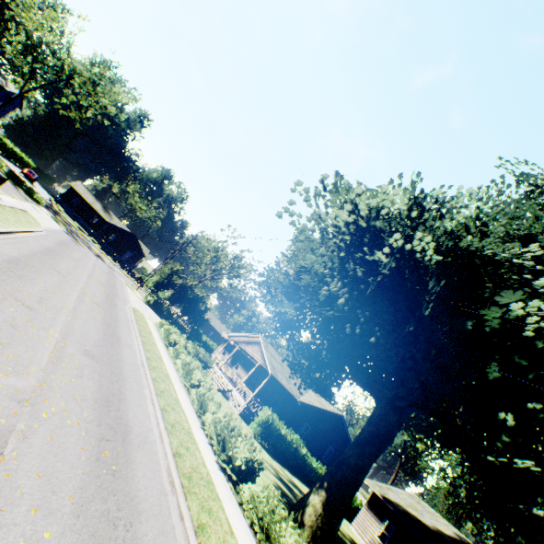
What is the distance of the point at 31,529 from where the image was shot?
397cm

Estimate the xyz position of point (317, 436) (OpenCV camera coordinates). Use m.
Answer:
(4.62, 17.00, 30.39)

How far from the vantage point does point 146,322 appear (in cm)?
2590

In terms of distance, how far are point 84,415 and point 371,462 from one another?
42.1ft

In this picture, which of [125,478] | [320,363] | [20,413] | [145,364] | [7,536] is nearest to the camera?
[7,536]

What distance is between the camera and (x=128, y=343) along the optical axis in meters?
15.8

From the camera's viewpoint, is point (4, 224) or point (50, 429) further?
point (4, 224)

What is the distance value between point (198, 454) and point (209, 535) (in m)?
3.81

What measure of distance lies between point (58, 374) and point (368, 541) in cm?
2727

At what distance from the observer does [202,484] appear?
9026mm

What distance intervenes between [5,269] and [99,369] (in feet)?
17.0

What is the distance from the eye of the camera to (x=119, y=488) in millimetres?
6057

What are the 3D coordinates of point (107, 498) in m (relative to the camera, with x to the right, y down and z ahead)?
(-3.17, 4.35, 5.56)

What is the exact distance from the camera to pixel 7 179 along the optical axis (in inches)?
775

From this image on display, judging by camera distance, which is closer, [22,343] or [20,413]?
[20,413]

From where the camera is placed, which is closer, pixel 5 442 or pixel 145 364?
pixel 5 442

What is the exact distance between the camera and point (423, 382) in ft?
45.8

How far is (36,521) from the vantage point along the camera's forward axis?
411cm

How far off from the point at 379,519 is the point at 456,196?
83.3 feet

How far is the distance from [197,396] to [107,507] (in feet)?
36.7

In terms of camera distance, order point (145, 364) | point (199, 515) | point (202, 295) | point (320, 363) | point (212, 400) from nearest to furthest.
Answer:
1. point (199, 515)
2. point (145, 364)
3. point (212, 400)
4. point (320, 363)
5. point (202, 295)

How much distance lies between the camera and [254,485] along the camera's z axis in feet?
36.0

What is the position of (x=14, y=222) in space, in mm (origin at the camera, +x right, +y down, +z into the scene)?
(-15062, -2894, 16859)
